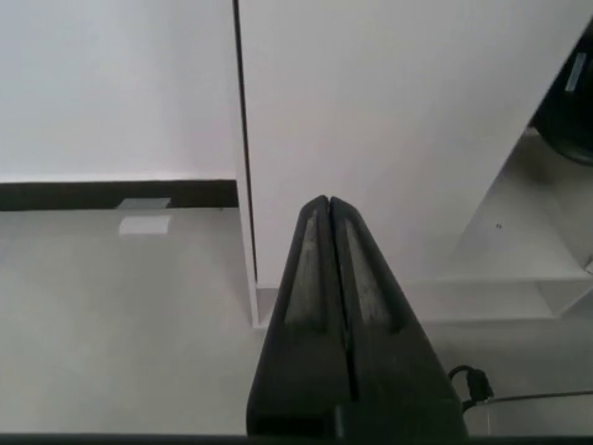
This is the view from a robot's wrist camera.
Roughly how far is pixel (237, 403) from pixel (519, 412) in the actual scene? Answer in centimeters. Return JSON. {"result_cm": 29.2}
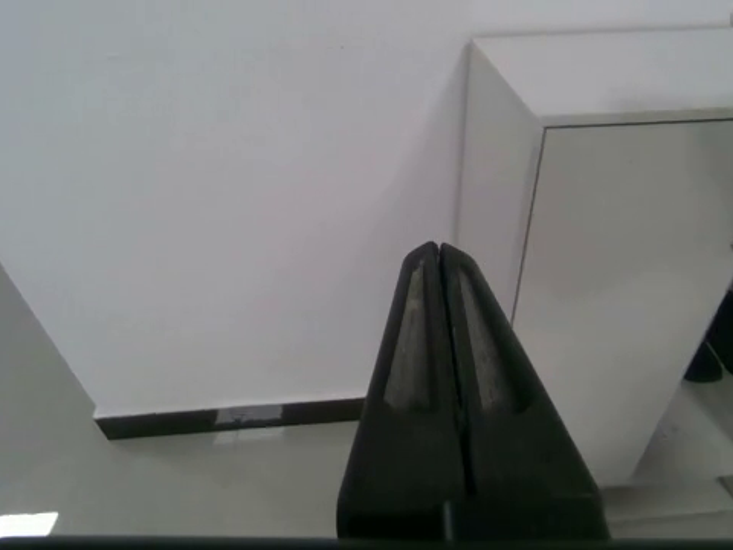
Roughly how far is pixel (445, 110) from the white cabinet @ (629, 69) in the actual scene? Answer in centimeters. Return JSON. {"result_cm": 16.6}
